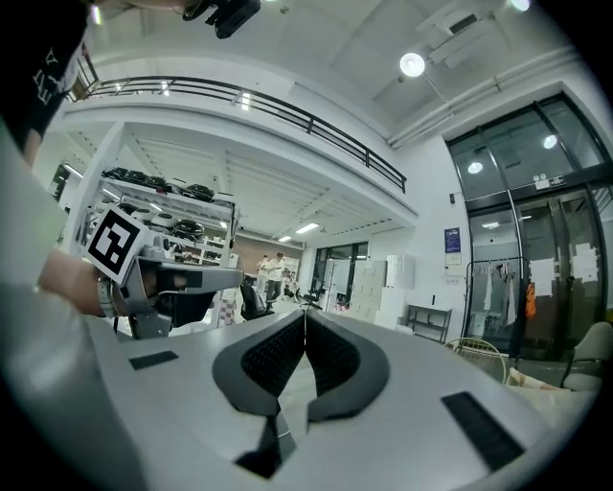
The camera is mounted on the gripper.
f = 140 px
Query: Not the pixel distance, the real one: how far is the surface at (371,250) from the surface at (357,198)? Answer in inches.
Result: 79.7 inches
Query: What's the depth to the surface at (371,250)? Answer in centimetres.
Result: 378.7 centimetres
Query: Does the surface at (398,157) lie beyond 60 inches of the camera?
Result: Yes
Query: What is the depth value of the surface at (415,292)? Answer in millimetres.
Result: 2414 millimetres
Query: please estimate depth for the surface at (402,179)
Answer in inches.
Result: 119.9 inches
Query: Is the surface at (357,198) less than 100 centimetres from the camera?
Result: No
